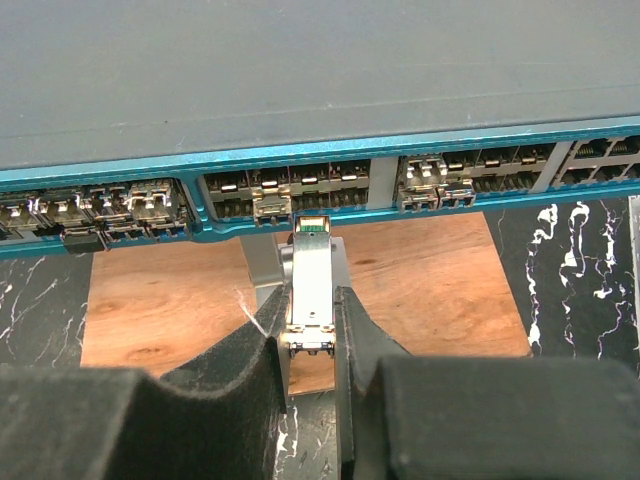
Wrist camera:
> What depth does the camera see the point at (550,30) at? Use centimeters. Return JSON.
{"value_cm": 17.9}
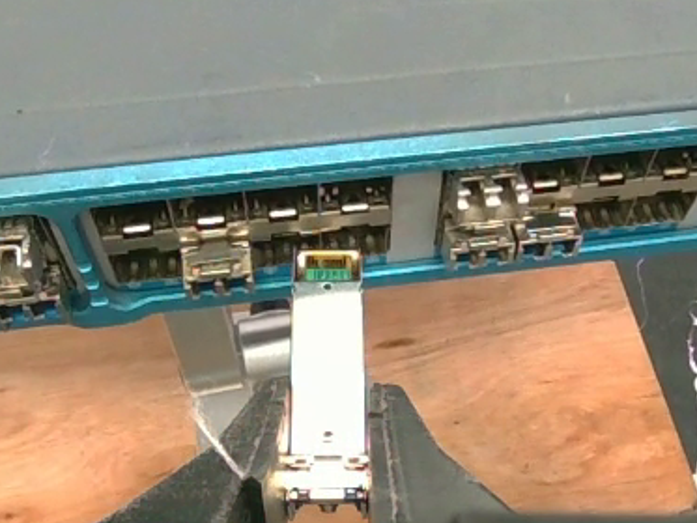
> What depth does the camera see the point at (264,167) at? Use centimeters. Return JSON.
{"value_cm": 14.7}
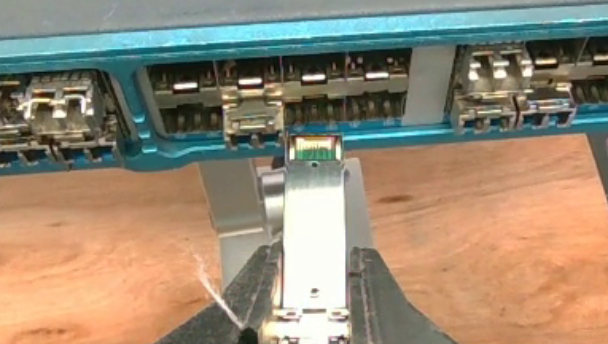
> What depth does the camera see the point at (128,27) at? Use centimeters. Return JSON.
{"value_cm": 14.2}
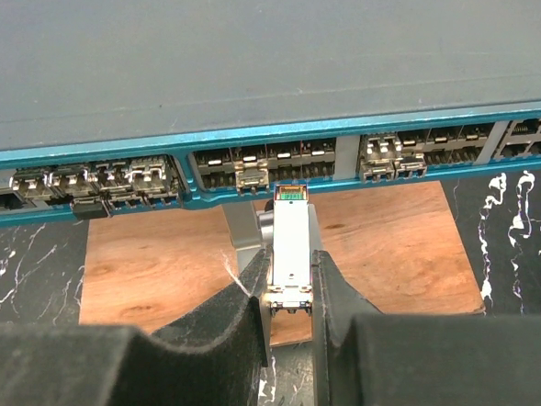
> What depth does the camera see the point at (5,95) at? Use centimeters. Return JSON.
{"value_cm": 17.5}
